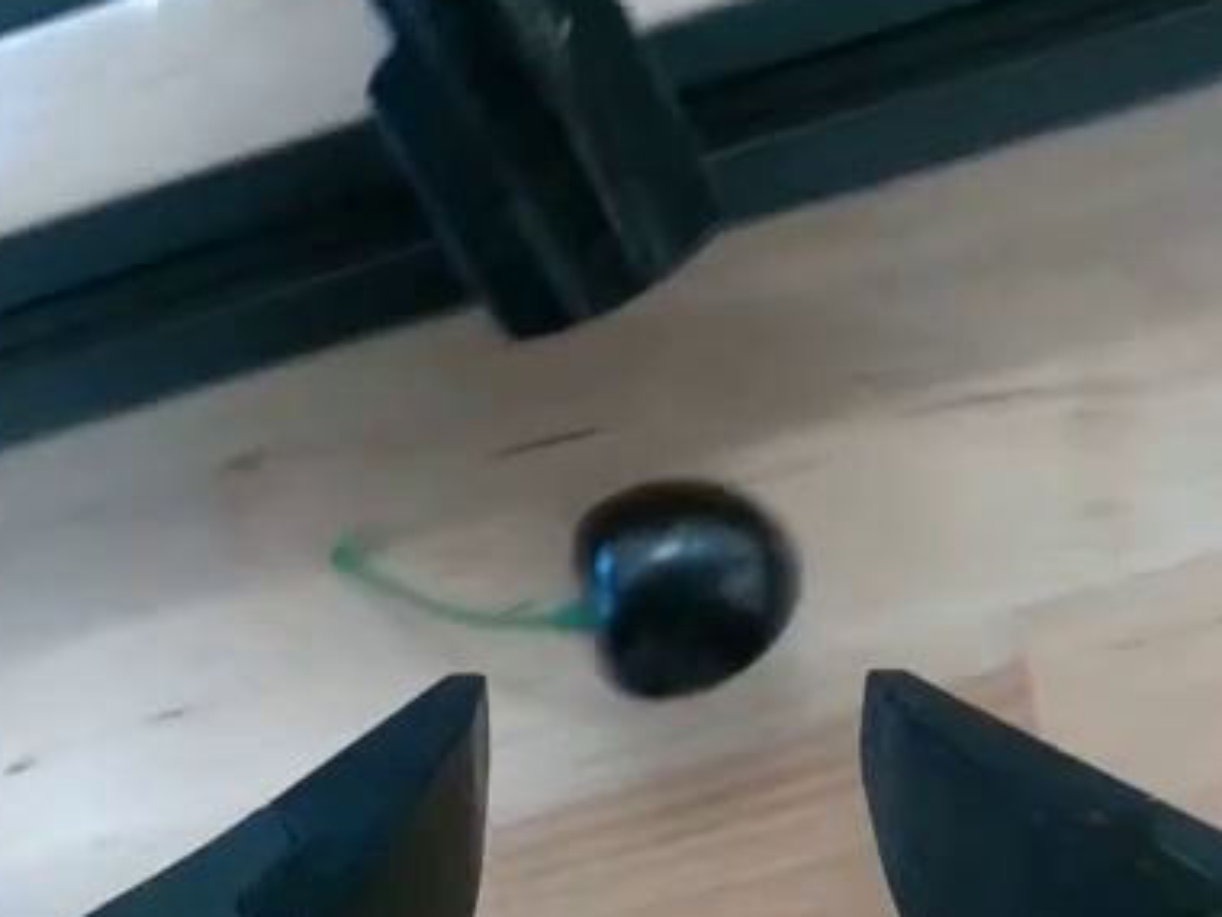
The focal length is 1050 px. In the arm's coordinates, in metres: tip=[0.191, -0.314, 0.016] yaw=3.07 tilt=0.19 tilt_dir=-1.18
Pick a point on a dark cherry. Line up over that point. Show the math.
Dark cherry: pixel (683, 587)
Going straight down, the gripper lands at: (691, 692)
Offset right in the image: about -0.002 m
Offset up in the image: about 0.012 m
Image right, in the arm's axes = (cos(yaw), sin(yaw)) = (cos(3.07), sin(3.07)) = (-0.997, 0.072)
Image up, in the arm's axes = (-sin(yaw), cos(yaw)) = (-0.072, -0.997)
Move = offset right * image right + offset up * image up = -0.002 * (-0.997, 0.072) + 0.012 * (-0.072, -0.997) = (0.001, -0.012) m
New position = tip + move = (0.191, -0.314) + (0.001, -0.012) = (0.192, -0.326) m
Length of the move = sqrt(0.001^2 + (-0.012)^2) = 0.012 m
Already lined up (within 0.02 m)? 0.012 < 0.02, so yes
